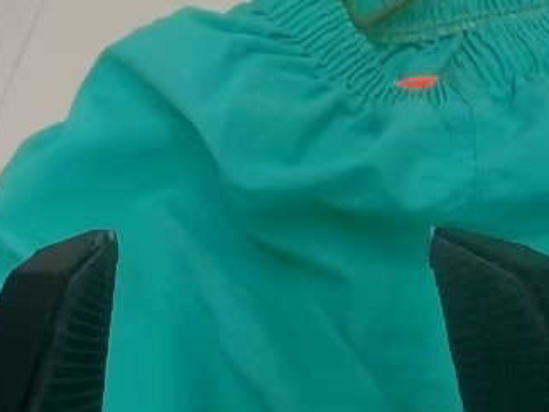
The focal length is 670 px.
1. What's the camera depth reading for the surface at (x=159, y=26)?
Roughly 20.9 centimetres from the viewpoint.
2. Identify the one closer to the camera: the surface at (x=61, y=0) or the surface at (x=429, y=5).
It's the surface at (x=429, y=5).
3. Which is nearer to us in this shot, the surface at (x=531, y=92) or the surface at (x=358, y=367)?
The surface at (x=358, y=367).
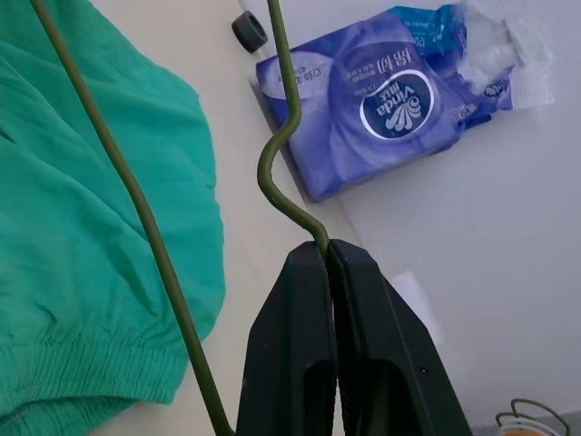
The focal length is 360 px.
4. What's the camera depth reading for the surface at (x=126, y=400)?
Roughly 18.8 centimetres from the viewpoint.
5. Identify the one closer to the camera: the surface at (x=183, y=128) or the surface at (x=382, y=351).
It's the surface at (x=382, y=351).
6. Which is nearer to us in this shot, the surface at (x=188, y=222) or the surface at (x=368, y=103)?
The surface at (x=188, y=222).
